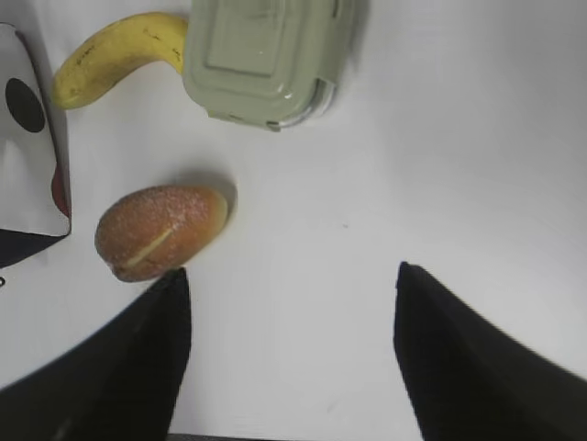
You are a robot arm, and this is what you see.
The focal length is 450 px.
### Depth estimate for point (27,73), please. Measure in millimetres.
430 mm.

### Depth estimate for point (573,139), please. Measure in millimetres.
244 mm.

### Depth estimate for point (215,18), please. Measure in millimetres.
283 mm.

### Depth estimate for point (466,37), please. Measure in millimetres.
270 mm.

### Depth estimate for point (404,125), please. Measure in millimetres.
287 mm.

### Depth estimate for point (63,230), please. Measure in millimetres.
424 mm.

